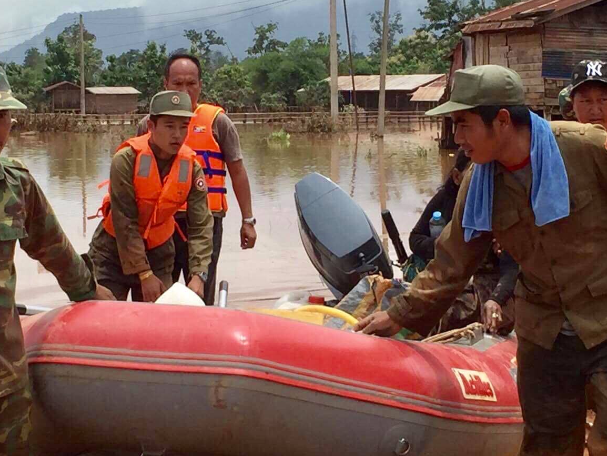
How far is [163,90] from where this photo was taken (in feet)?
21.0

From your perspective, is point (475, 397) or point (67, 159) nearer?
point (475, 397)

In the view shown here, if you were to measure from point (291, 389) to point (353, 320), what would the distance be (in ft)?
4.25

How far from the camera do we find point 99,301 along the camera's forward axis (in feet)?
12.8

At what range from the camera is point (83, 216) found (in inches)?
592

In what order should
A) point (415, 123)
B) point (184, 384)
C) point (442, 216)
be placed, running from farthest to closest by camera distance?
point (415, 123) > point (442, 216) > point (184, 384)

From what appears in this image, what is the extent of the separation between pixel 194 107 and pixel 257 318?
2810 millimetres

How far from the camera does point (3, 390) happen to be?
11.6ft

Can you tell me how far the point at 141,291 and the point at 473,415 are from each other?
206 centimetres

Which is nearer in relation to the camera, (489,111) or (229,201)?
(489,111)

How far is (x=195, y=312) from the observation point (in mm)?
3698

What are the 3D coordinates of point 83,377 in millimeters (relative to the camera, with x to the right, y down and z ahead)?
(-673, 457, 3627)

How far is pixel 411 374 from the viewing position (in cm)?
393

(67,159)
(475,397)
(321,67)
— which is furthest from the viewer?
(321,67)

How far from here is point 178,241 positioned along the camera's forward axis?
5.88m

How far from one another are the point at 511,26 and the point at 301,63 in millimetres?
39709

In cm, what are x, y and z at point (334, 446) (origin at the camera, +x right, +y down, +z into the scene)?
(10, 69, 371)

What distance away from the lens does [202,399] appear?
351 centimetres

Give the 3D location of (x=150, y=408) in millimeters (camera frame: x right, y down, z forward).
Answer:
(-459, 543, 3544)

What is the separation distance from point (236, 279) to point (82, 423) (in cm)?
675

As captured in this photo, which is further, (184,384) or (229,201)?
(229,201)

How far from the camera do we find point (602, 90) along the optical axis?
4.99 meters

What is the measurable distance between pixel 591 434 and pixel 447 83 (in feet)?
89.7
